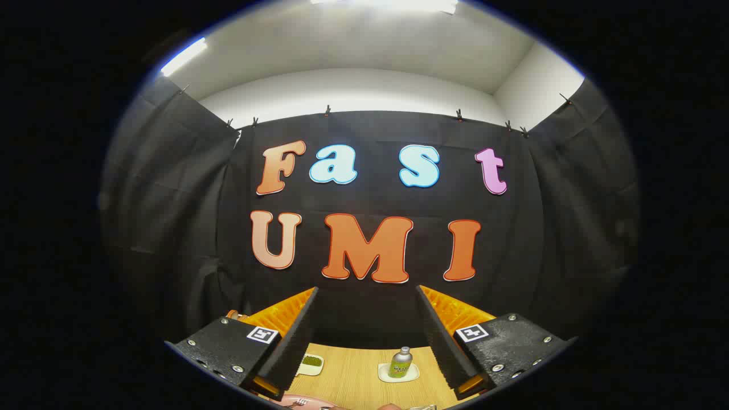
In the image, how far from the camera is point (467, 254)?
2.266 ft

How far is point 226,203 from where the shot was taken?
83.5 cm

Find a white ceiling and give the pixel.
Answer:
(364, 51)

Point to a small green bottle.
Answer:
[401, 363]

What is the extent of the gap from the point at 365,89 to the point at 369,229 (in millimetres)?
1366

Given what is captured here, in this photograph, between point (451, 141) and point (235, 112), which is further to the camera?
point (235, 112)

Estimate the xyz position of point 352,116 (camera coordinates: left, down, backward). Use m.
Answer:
(0.088, -0.590, -0.875)

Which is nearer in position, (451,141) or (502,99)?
(451,141)

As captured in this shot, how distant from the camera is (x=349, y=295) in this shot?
0.698 meters

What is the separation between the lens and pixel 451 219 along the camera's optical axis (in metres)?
0.724

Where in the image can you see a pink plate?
(285, 399)

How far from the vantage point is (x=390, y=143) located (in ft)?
2.671

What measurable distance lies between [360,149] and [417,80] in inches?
51.50

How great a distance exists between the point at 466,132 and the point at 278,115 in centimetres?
126.2

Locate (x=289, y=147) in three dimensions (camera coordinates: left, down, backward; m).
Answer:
(0.421, -0.396, -0.868)

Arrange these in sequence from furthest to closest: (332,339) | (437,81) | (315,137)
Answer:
(437,81), (315,137), (332,339)

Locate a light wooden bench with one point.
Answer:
(353, 378)

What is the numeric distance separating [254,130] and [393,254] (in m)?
1.188

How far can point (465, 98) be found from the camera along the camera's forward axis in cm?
128.7

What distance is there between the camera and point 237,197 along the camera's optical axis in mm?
842

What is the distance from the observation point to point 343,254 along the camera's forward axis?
28.63 inches
